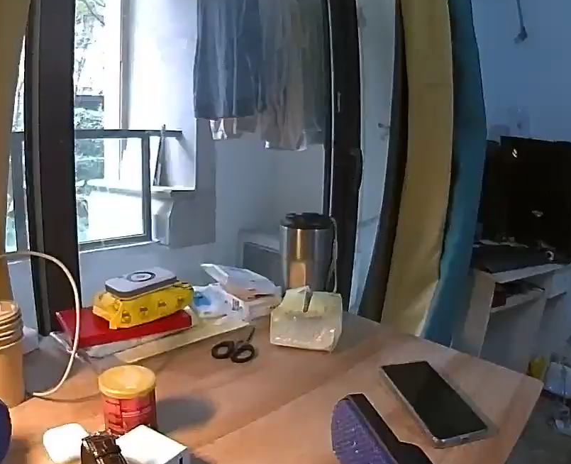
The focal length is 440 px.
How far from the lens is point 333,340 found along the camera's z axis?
589mm

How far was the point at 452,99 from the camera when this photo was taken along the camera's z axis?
111.4 cm

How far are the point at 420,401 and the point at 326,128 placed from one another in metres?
0.934

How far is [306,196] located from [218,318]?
2.012 meters

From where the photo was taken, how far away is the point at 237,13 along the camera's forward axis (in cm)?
154.9

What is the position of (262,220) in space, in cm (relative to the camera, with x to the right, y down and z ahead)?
(-13.9, -7.0, 262.8)

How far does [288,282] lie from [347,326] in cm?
12.1

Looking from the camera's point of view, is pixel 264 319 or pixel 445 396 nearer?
pixel 445 396

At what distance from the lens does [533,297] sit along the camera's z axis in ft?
4.511

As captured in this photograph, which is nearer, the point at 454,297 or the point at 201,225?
the point at 454,297

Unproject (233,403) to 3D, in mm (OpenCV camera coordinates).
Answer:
(-53, 190, 459)

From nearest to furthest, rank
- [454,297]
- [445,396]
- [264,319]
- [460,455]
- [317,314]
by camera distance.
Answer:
[460,455], [445,396], [317,314], [264,319], [454,297]

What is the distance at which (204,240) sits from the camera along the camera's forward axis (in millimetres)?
2495

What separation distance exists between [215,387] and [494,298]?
1.018 meters

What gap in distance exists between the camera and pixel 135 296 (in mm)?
557

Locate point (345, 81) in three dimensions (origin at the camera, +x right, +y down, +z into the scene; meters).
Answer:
(0.189, -0.427, 1.207)

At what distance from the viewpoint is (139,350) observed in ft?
1.783

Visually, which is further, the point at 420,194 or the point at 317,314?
the point at 420,194

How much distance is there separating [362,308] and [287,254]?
0.714 m

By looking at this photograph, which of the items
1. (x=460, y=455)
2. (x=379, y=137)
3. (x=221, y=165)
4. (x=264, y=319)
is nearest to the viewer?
(x=460, y=455)

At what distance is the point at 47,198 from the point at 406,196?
936 mm

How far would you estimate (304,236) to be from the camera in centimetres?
70.0

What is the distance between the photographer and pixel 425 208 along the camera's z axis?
117.8cm
